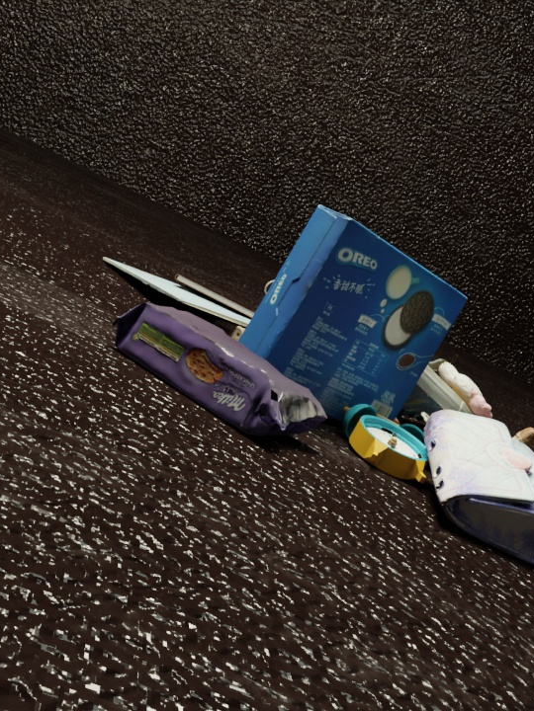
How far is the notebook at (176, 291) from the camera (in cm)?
128.5
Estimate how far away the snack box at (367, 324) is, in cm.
99.4
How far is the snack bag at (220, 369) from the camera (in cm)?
86.1
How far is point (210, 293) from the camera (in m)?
1.397
